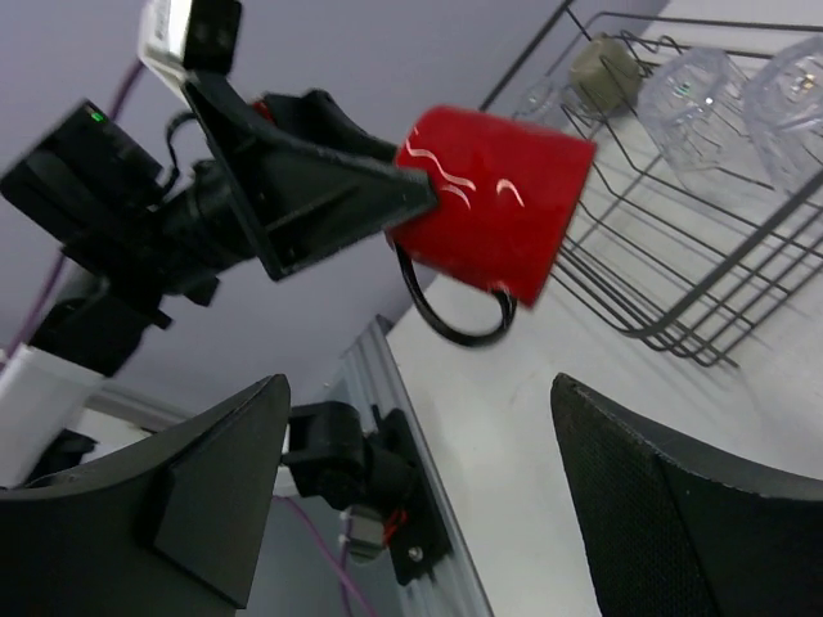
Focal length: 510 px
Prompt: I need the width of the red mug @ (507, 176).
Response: 8.3 centimetres

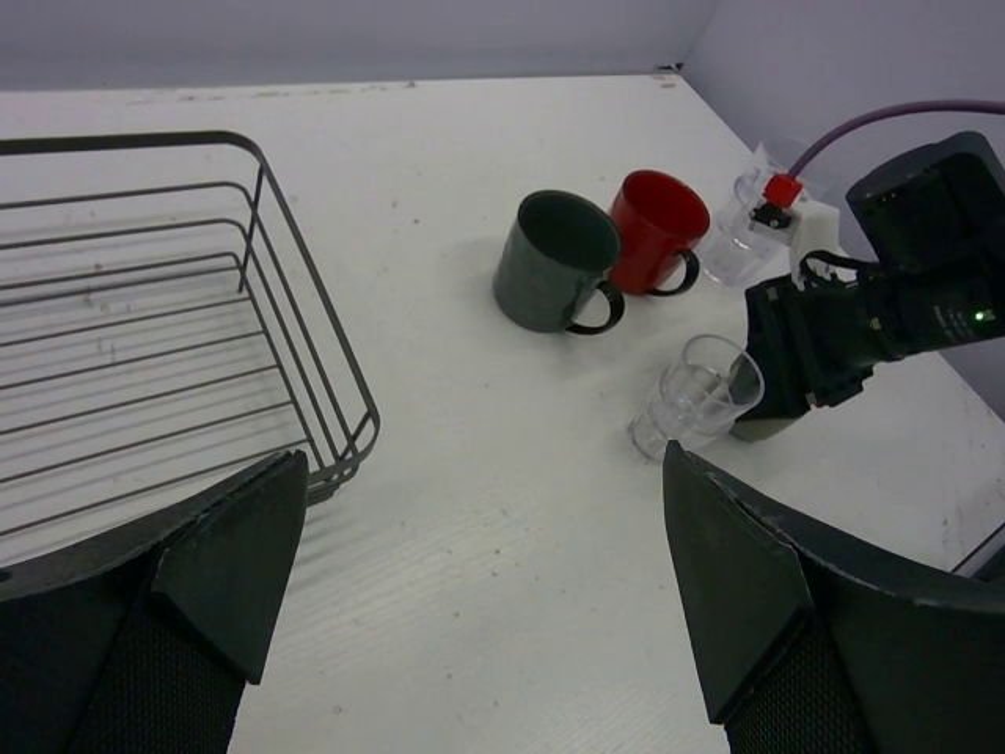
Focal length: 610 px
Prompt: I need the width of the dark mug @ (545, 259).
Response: 9.5 centimetres

